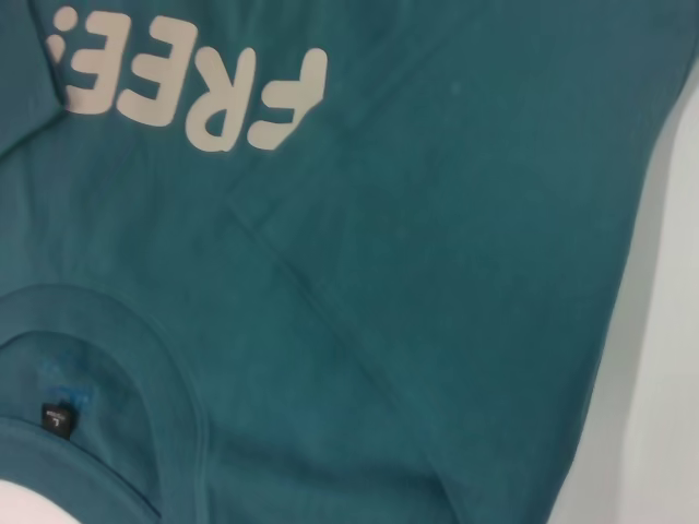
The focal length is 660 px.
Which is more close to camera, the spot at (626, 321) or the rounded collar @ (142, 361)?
spot at (626, 321)
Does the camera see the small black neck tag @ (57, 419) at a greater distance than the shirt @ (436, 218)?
yes
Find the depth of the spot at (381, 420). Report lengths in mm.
270
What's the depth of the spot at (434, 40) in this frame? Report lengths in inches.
11.3
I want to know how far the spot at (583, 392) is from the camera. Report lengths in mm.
248
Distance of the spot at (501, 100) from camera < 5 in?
no
